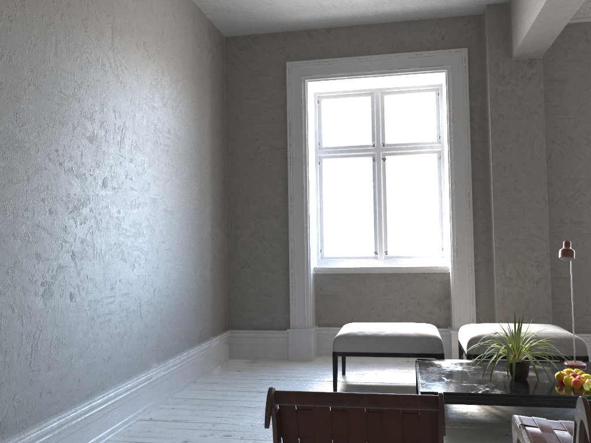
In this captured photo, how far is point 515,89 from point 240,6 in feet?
8.49

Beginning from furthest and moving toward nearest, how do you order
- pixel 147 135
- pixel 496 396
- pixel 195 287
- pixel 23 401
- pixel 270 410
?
pixel 195 287 > pixel 147 135 > pixel 496 396 > pixel 23 401 > pixel 270 410

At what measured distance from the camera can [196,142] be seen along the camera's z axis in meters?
4.51

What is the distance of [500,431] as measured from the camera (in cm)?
305

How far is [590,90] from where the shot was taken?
184 inches

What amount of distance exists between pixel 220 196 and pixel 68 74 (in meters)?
2.39

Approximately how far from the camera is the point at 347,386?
4.08 m

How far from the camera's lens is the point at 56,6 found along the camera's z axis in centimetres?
270

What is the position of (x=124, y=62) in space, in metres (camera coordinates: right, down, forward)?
(-1.27, -1.04, 3.36)

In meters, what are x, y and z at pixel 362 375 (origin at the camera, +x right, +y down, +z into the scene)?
(0.38, 1.32, 4.40)

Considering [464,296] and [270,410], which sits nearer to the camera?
[270,410]

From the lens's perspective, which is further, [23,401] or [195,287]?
[195,287]

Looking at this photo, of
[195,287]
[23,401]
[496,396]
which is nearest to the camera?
[23,401]

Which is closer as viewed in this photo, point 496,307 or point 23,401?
point 23,401

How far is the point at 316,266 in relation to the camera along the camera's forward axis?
5.38 metres

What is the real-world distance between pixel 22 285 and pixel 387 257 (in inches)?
142

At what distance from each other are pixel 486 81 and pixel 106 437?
13.7 feet

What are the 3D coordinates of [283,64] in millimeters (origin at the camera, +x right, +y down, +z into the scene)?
(-344, -1594, 5180)

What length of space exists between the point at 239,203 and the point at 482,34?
2870mm

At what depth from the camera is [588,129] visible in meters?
4.67

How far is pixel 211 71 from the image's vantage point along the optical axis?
4.91 m

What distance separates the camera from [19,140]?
242 centimetres

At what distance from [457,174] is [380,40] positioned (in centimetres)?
152
